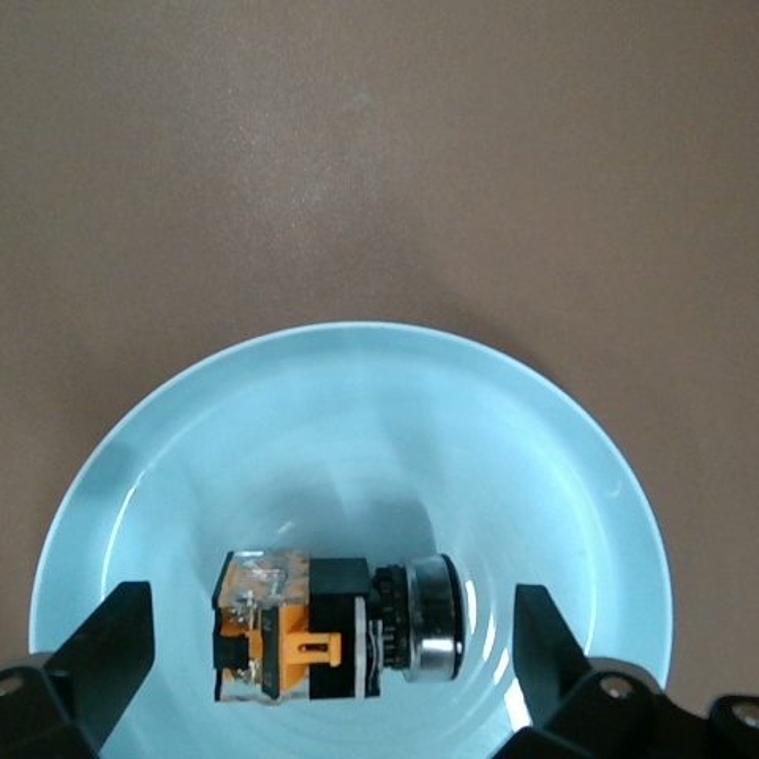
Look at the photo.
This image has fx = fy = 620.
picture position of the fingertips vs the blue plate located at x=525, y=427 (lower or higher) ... Lower
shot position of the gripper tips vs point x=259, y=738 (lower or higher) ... Higher
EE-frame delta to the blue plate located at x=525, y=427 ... Right: 5.8 cm, up: 4.7 cm and forward: 2.9 cm
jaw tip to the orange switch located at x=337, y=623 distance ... 0.2 cm
